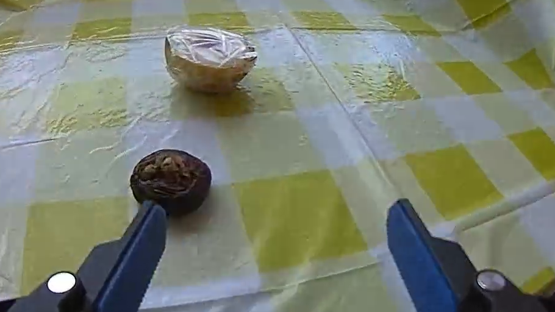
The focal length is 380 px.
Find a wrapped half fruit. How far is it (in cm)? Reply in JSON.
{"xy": [211, 63], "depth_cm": 23.6}
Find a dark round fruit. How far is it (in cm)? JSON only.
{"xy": [171, 181], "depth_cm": 17.2}
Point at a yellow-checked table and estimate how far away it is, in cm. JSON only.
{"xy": [451, 174], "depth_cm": 22.7}
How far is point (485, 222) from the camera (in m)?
0.20
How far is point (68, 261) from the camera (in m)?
0.15
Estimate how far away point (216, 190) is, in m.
0.20
